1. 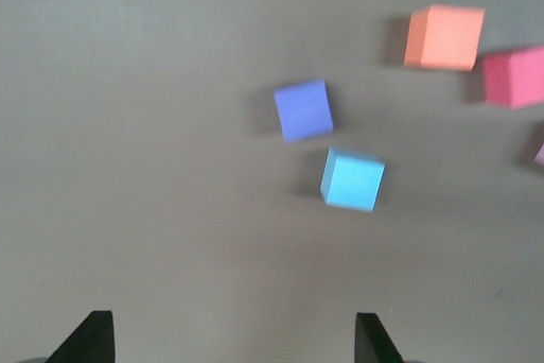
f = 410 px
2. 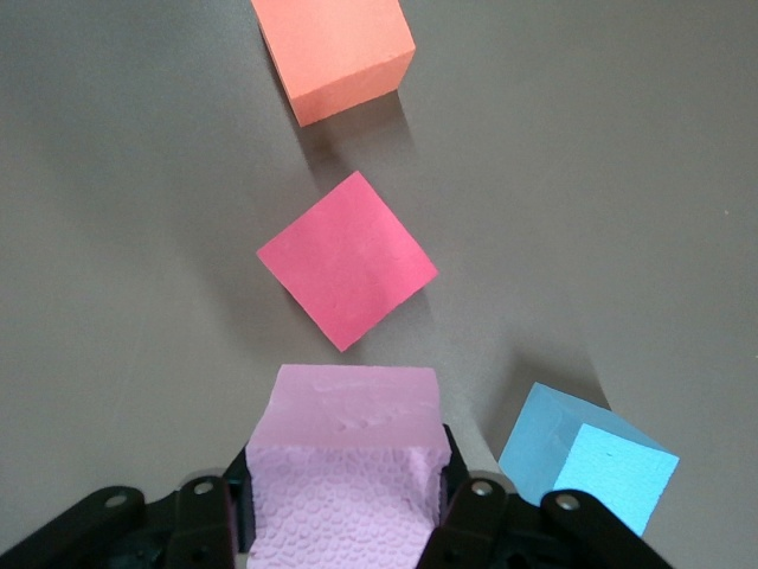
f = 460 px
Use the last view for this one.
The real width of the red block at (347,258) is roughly 60 millimeters.
